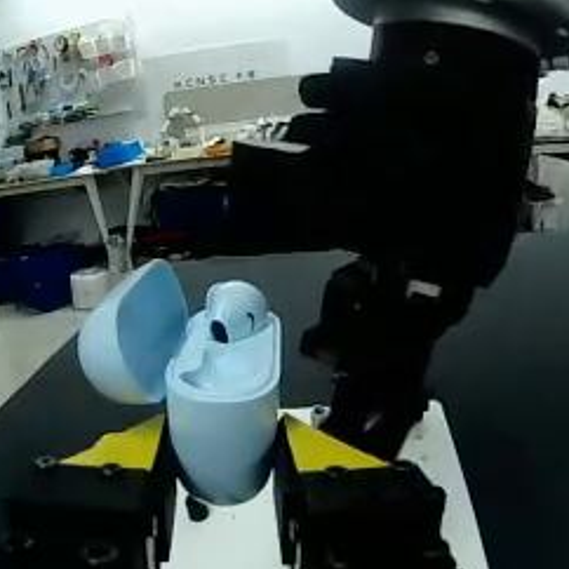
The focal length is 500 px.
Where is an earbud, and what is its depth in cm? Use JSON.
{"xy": [236, 304], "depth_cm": 11.3}
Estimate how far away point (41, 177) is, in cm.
295.1
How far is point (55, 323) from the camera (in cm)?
252.1
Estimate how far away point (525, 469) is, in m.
0.222
